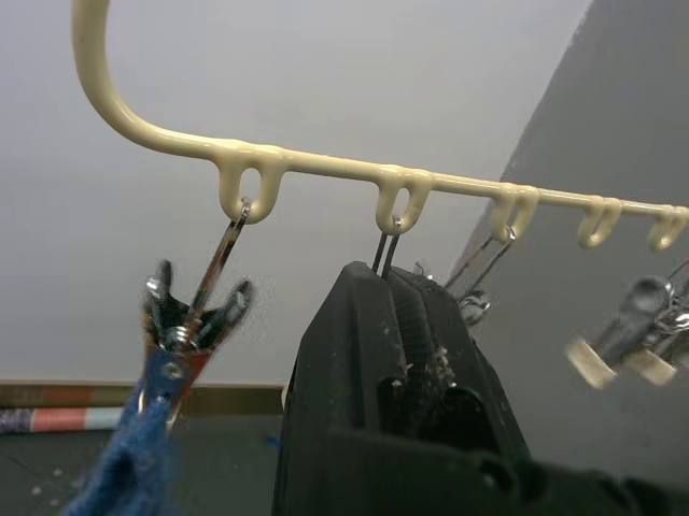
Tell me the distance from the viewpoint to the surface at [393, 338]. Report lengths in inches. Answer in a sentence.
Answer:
The camera is 2.7 inches from the surface at [393, 338].
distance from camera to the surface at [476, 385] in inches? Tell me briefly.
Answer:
Roughly 2.6 inches from the viewpoint.
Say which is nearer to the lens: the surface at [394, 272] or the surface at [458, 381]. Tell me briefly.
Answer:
The surface at [458, 381], by the look of it.
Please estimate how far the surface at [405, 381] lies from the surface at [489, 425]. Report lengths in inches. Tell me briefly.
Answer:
Approximately 0.5 inches.
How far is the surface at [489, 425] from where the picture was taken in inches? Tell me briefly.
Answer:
About 2.4 inches from the camera.
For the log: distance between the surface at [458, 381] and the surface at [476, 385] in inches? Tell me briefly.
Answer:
roughly 0.1 inches
